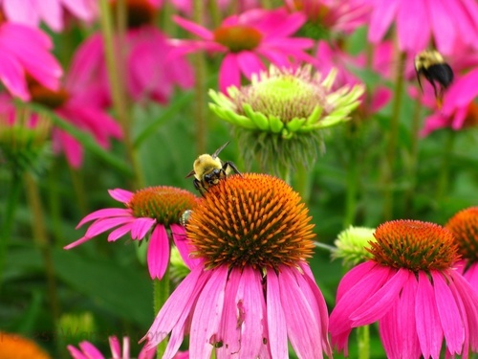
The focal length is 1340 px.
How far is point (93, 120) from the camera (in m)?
0.83
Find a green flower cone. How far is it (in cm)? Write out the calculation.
Position in the image: (284, 116)
Edges: (221, 118), (358, 100)
Apparent size = sqrt((358 - 221)^2 + (118 - 100)^2) = 138 px
Physical size ≈ 5.1 cm
Depth = focal length * physical size / apparent size = 1340 * 5.1 / 138 = 49.5 cm
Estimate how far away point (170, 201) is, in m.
0.45
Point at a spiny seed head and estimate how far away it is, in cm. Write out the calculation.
Position in the image: (250, 224)
Edges: (188, 221), (313, 226)
Apparent size = sqrt((313 - 188)^2 + (226 - 221)^2) = 125 px
Physical size ≈ 3.9 cm
Depth = focal length * physical size / apparent size = 1340 * 3.9 / 125 = 41.8 cm
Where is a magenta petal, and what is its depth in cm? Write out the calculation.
Position in the image: (448, 314)
Edges: (436, 271), (459, 353)
Apparent size = sqrt((459 - 436)^2 + (353 - 271)^2) = 85 px
Physical size ≈ 2.5 cm
Depth = focal length * physical size / apparent size = 1340 * 2.5 / 85 = 39.4 cm
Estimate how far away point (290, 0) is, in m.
0.72
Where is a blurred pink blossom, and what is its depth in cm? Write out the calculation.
Position in the image: (249, 42)
Edges: (177, 48), (311, 39)
Apparent size = sqrt((311 - 177)^2 + (48 - 39)^2) = 134 px
Physical size ≈ 6.3 cm
Depth = focal length * physical size / apparent size = 1340 * 6.3 / 134 = 63.0 cm
